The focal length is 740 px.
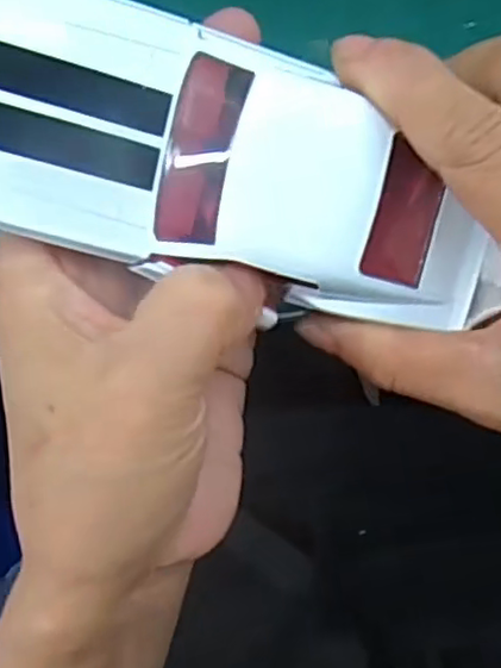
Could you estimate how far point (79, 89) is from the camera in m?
0.15

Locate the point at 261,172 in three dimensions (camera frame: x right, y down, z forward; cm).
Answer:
(0.2, -3.3, 15.5)

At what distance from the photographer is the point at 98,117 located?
6.04 inches

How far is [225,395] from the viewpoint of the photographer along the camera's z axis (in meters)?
0.19

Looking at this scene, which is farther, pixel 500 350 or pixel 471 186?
pixel 500 350

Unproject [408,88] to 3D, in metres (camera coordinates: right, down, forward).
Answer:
(0.033, -0.050, 0.155)

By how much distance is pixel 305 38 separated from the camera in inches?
11.15

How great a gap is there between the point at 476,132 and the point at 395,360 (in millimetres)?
58

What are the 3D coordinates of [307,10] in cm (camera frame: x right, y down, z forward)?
(2.2, -12.2, 28.5)

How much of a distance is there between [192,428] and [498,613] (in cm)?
22.6

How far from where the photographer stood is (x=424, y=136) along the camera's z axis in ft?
0.51

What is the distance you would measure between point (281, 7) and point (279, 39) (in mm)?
12

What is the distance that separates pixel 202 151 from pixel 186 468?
6.8 centimetres

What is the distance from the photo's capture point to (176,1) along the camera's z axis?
0.949 ft

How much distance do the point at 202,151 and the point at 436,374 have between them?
0.08 meters

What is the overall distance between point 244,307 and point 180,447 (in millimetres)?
32

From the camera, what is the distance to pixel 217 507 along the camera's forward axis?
0.614ft

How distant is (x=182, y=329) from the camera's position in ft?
0.48

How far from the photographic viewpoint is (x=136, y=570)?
0.17 meters
